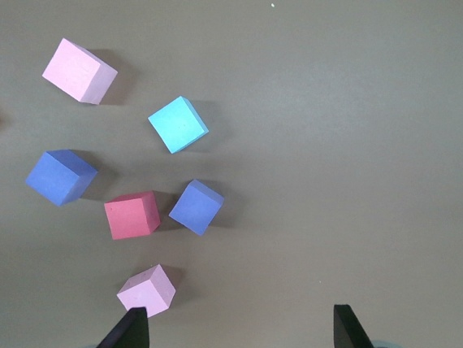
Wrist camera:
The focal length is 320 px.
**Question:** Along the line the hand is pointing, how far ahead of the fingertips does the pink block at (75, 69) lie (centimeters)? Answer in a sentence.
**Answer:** The remaining forward travel before the fingers are even with the pink block at (75, 69) is 29.9 cm.

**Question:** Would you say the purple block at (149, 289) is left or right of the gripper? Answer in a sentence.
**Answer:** Measured against the claw, the purple block at (149, 289) lies left.

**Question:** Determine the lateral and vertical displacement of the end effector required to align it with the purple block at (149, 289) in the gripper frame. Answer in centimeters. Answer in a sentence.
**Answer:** To center the purple block at (149, 289) on the tool axis, the gripper moves 16.8 cm left and 12.9 cm down.

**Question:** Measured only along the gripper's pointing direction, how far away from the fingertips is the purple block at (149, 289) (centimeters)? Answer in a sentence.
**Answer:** In the pointing direction, the distance still to close between the jaws and the purple block at (149, 289) is 33.1 cm.

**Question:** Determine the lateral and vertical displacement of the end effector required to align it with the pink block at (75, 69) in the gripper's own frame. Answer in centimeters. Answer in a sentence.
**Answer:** The alignment correction needed for the pink block at (75, 69) in the tool frame is 24.7 cm left and 20.4 cm up.

